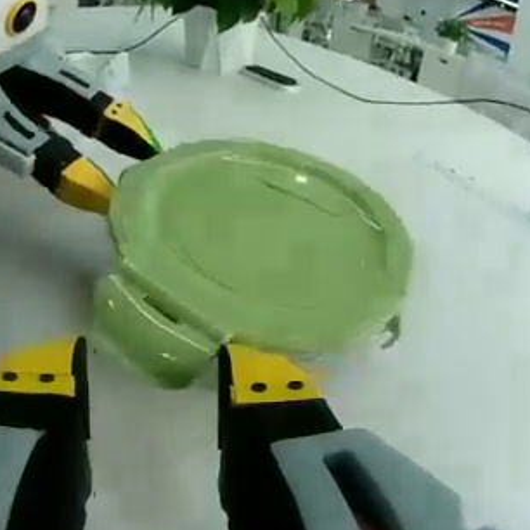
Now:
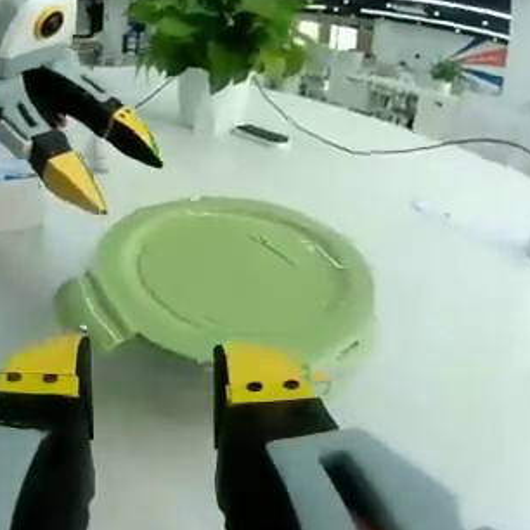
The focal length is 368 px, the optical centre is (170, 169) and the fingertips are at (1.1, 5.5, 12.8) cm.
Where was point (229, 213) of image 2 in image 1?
[255, 159]
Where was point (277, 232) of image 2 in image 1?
[307, 182]
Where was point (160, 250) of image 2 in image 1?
[184, 198]
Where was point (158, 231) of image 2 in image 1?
[182, 177]
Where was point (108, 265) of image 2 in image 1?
[124, 218]
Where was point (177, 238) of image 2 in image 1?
[204, 184]
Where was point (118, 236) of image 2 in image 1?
[137, 184]
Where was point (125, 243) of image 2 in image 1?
[144, 186]
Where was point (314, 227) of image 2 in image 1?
[345, 180]
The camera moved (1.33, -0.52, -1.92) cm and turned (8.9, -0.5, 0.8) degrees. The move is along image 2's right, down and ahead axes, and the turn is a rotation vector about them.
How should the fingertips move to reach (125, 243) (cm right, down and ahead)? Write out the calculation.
Match in image 1: (144, 186)
Lens distortion: small
Corrected for the turn = (144, 186) rotated by (-8.9, 0.5, -0.8) degrees = (147, 244)
Disparity in x = 147 - 125 = 22 px
Pixels from centre = 147 - 170 = -23 px
Depth = (focal length * move right - pixels from centre * move ahead) / disparity = (368 * 1.33 - (-23) * (-1.92)) / 22 = (489.44 - 44.16) / 22 = 445.28 / 22 = 20.2 cm
Right of the camera = (x - centre x) * depth / focal length = (125 - 170) * 20.2 / 368 = -2.5 cm
Down from the camera = (y - centre y) * depth / focal length = (243 - 169) * 20.2 / 368 = 4.1 cm
Offset = (right, down, depth) - fingertips = (-2.5, 4.1, 20.2) - (1.1, 5.5, 12.8) = (-3.6, -1.4, 7.4) cm
Is that point where the fingertips would close? no
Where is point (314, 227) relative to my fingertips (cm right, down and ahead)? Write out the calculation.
Match in image 1: (345, 180)
Lens distortion: too large to triangulate
Estimated depth: about 23.7 cm
Right of the camera: about 9.9 cm
Down from the camera: about 4.0 cm
Offset = (right, down, depth) - fingertips = (9.9, 4.0, 23.7) - (1.1, 5.5, 12.8) = (8.8, -1.5, 10.9) cm
Is that point where the fingertips would close? no
